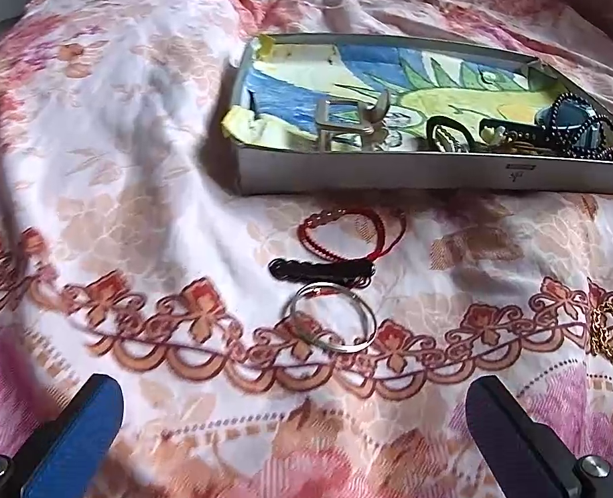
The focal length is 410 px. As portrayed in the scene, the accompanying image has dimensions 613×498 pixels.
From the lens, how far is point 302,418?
0.498ft

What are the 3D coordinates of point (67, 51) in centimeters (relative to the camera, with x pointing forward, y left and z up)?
(32.5, 23.4, 19.8)

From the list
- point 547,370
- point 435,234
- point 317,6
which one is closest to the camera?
point 547,370

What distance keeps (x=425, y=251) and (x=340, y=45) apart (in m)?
0.281

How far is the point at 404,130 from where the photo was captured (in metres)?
0.314

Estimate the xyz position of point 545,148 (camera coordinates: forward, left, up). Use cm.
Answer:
(28.0, -18.8, 8.0)

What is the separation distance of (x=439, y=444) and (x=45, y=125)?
0.333 m

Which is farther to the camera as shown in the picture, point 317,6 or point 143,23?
point 317,6

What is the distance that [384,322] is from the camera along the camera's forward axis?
8.45 inches

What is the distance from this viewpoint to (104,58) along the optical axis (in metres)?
0.322

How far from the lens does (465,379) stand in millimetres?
172

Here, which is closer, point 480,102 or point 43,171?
point 43,171

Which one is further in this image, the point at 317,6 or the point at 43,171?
the point at 317,6

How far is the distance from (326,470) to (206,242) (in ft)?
0.399

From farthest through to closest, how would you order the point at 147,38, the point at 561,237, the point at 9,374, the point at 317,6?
1. the point at 317,6
2. the point at 147,38
3. the point at 561,237
4. the point at 9,374

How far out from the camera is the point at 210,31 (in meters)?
0.387

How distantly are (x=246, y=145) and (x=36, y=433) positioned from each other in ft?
0.623

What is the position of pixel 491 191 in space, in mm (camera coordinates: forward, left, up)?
(270, -131, 41)

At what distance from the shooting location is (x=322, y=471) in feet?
0.435

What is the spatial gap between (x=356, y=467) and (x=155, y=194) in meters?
0.172

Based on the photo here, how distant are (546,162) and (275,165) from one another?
177 millimetres

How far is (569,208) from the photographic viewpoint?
24.4 cm

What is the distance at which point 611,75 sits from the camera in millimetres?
583
